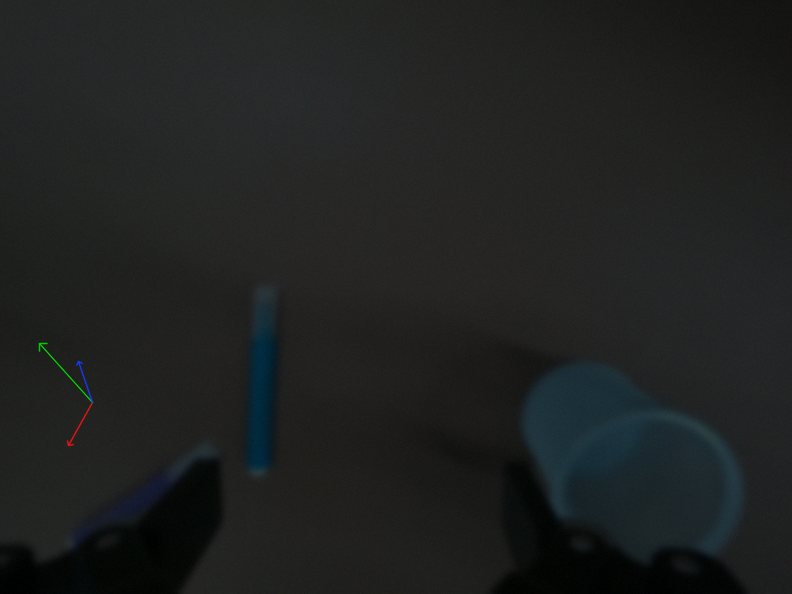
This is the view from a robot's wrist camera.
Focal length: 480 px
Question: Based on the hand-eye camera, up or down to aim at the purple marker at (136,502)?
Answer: Down.

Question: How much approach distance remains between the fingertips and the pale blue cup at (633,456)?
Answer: 5.5 in ahead.

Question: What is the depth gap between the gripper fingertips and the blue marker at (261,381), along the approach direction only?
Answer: 6.1 in from the fingertips.

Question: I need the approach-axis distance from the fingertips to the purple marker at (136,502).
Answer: About 6.4 in, forward only.

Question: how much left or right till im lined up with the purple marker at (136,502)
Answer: Probably 6.8 in to the left.

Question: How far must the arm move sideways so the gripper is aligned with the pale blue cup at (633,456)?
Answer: Roughly 6.5 in to the right.

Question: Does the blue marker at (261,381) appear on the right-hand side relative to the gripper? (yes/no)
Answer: No.

